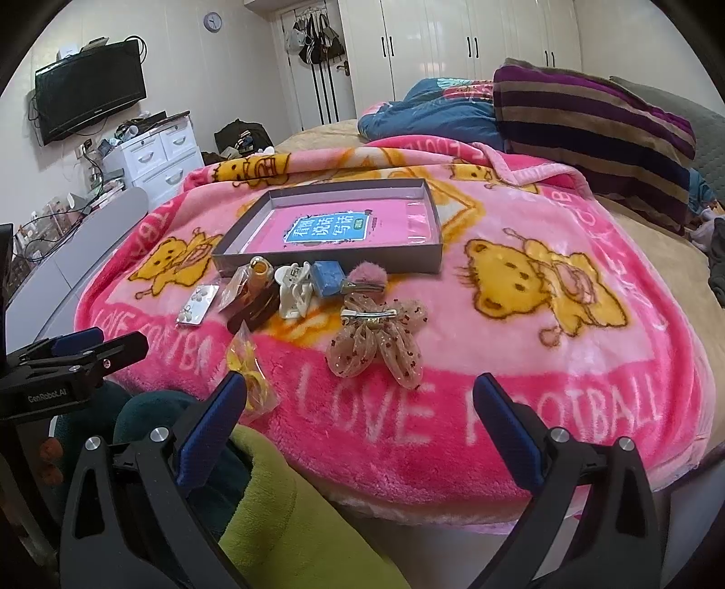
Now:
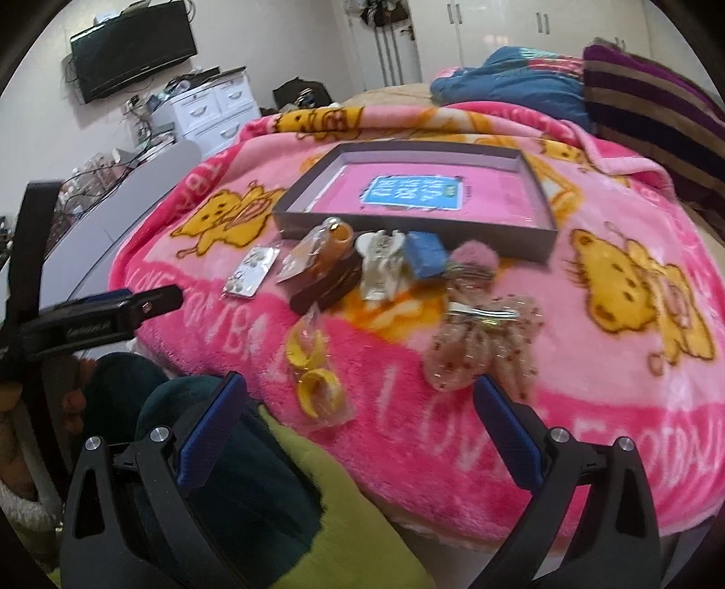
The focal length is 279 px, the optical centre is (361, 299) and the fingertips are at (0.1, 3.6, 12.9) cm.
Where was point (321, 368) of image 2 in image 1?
[252, 370]
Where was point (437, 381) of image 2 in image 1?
[336, 370]
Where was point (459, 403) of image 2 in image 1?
[360, 387]
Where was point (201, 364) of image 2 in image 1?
[163, 382]
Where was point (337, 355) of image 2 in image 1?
[264, 361]
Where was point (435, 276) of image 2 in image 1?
[336, 293]
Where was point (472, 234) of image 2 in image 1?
[365, 257]
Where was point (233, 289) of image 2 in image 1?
[184, 320]
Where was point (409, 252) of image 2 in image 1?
[315, 277]
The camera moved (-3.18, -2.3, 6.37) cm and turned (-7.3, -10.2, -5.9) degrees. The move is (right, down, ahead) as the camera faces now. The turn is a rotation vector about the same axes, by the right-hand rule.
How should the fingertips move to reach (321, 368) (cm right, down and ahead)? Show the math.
Match in image 1: (252, 370)
Lens distortion: too large to triangulate
Estimated depth ≈ 19.2 cm
Right of the camera ≈ -2.8 cm
Down from the camera ≈ 4.9 cm
Offset = (right, down, depth) - fingertips = (-2.8, 4.9, 19.2) - (0.1, 3.6, 12.9) = (-2.9, 1.3, 6.3) cm
Between the fingers? no
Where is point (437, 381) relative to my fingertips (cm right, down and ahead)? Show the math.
Match in image 1: (336, 370)
Lens distortion: too large to triangulate
Estimated depth ≈ 16.8 cm
Right of the camera ≈ 4.9 cm
Down from the camera ≈ 5.3 cm
Offset = (right, down, depth) - fingertips = (4.9, 5.3, 16.8) - (0.1, 3.6, 12.9) = (4.8, 1.7, 3.9) cm
Between the fingers? no
